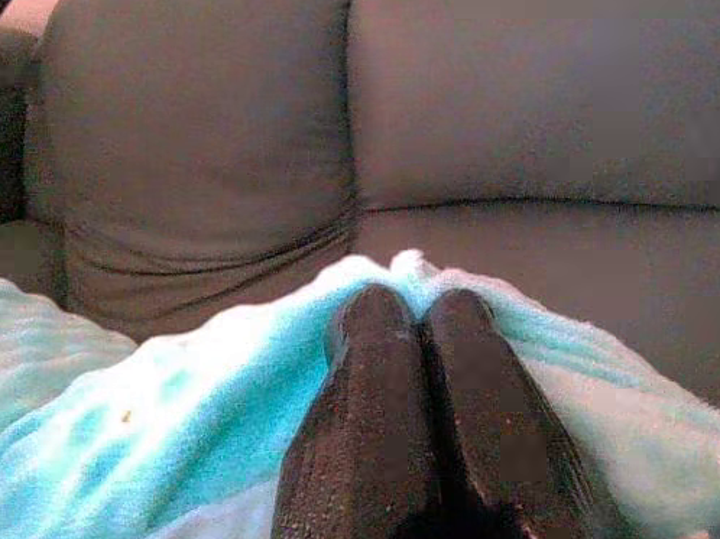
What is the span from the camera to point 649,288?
0.607 meters

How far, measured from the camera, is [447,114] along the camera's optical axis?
26.11 inches

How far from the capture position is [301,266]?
812 millimetres

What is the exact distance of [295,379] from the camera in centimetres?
10.2

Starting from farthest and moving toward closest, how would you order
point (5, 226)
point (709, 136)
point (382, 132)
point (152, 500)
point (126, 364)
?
point (5, 226), point (382, 132), point (709, 136), point (126, 364), point (152, 500)

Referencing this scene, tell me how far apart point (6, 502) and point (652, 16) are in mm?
624

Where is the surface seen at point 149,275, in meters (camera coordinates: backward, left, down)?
(-0.859, 0.308, 0.009)

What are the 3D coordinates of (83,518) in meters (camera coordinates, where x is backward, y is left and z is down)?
(-0.100, 0.047, 0.042)

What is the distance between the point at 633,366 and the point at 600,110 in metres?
0.550

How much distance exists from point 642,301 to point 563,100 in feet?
0.733

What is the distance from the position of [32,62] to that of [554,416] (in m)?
1.089

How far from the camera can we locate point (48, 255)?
997 millimetres

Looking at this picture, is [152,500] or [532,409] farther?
[152,500]

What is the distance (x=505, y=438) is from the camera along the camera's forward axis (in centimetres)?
6.2

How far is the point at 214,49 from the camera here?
0.759m

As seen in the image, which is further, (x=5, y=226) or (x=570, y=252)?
(x=5, y=226)

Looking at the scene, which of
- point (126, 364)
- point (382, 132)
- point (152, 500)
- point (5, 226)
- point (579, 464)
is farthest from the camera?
point (5, 226)

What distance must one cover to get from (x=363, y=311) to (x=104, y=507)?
0.182 feet

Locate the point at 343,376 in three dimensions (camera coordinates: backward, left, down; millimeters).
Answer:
(-71, 2, 13)

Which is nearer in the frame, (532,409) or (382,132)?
(532,409)

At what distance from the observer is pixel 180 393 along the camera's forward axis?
109 millimetres

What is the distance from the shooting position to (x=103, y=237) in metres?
0.886

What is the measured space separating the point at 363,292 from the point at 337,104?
68.8 cm
